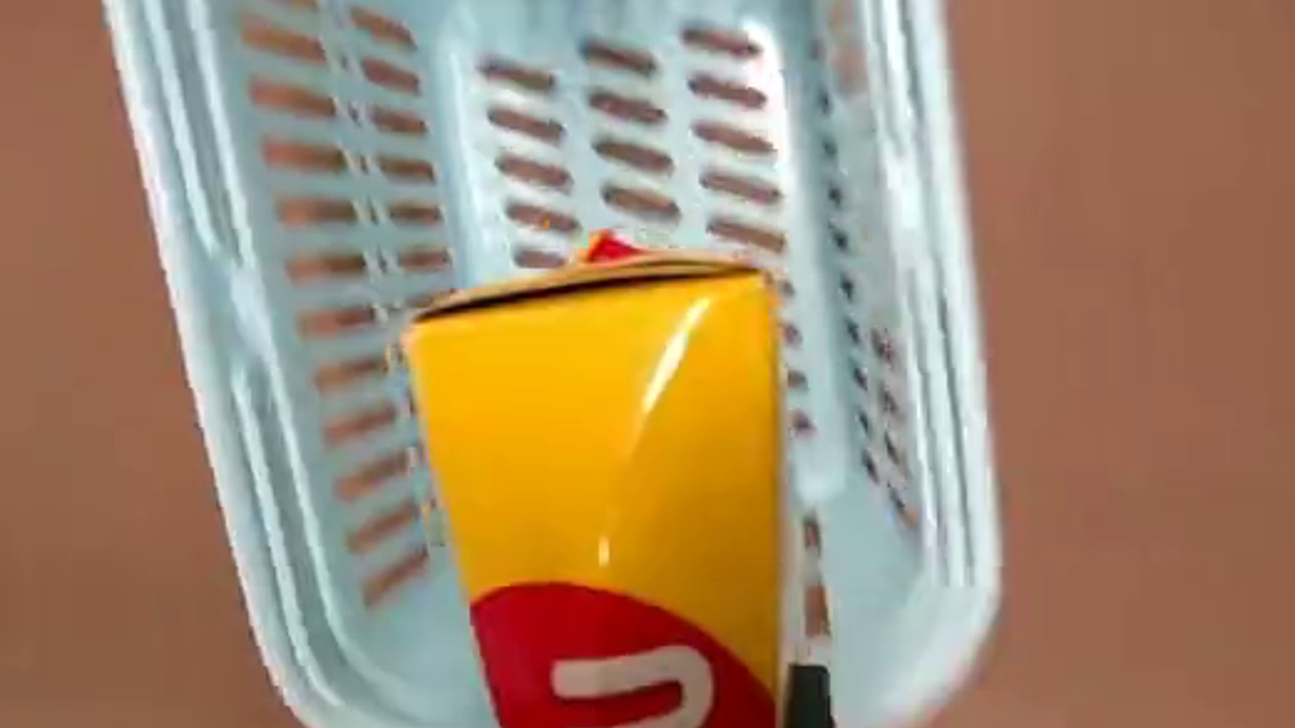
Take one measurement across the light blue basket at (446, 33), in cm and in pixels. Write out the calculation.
Actual size ≈ 23.4 cm
Edges: (175, 299), (963, 216)
Apparent size = √((963 - 175)² + (299 - 216)²) = 792 px
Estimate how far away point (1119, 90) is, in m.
0.435
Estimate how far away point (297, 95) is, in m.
0.339
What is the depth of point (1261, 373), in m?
0.453
